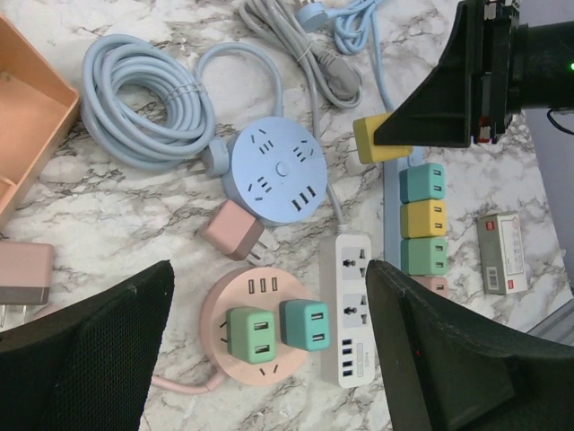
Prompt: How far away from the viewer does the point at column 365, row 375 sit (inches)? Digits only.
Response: 15.9

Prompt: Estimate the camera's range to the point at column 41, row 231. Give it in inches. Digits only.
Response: 12.1

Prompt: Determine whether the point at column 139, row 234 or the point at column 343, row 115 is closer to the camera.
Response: point at column 139, row 234

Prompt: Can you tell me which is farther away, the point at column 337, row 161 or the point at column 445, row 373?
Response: point at column 337, row 161

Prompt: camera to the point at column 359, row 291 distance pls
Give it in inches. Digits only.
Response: 16.3

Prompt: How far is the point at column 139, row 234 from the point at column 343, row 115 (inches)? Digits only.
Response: 10.9

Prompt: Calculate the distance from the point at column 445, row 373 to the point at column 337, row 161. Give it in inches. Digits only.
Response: 15.5

